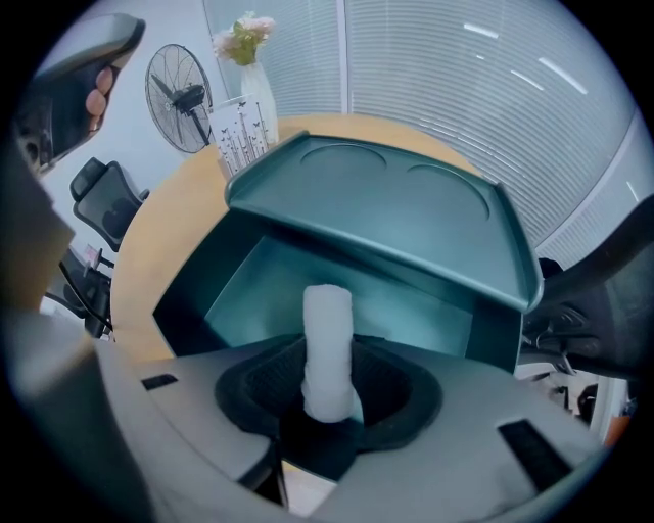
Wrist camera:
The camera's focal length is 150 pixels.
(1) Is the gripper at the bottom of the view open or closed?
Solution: The gripper appears to be closed around an object.
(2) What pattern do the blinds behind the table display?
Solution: The blinds display a pattern of narrow horizontal lines.
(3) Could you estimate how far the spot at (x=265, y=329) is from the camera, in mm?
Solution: 123 mm
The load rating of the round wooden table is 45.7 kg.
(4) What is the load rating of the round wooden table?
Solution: The load rating of the round wooden table is 45.7 kg.
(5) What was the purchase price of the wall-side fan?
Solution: The photo cannot show that.
